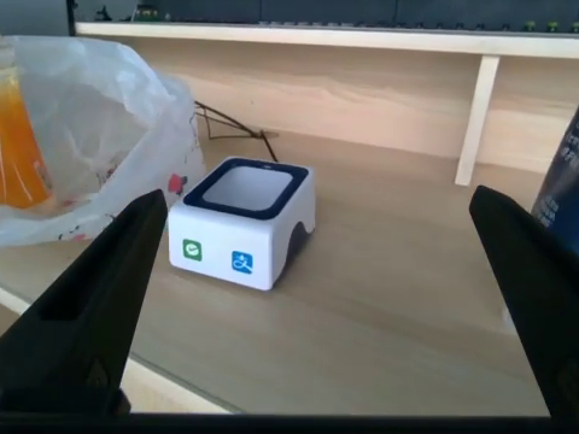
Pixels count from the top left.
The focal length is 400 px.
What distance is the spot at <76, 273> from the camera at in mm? Somewhere near 85 mm.
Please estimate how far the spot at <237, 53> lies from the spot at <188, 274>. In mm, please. I'd say 493 mm.
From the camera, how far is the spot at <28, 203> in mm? I'd estimate 417 mm.
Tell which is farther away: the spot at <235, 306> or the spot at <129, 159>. The spot at <129, 159>.
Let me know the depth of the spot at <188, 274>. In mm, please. It's roughly 347 mm from the lens.
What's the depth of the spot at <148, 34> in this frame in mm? The spot at <148, 34> sits about 652 mm away.
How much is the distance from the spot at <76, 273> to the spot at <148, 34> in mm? Around 674 mm.
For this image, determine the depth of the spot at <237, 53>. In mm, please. Close to 702 mm.
